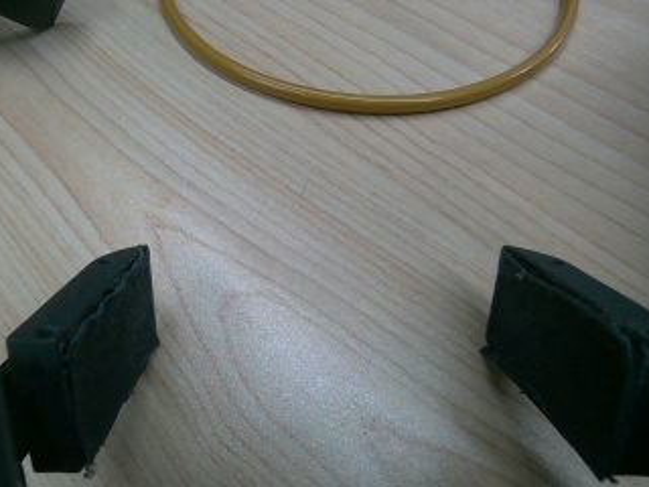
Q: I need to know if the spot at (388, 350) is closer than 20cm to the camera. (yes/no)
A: Yes
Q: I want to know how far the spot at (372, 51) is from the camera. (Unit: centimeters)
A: 15.9cm
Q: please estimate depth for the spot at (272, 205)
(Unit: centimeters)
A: 12.5cm
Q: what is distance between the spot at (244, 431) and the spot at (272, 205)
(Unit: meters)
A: 0.060m
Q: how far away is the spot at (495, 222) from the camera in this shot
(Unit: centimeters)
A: 12.8cm
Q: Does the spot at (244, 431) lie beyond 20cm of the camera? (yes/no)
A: No
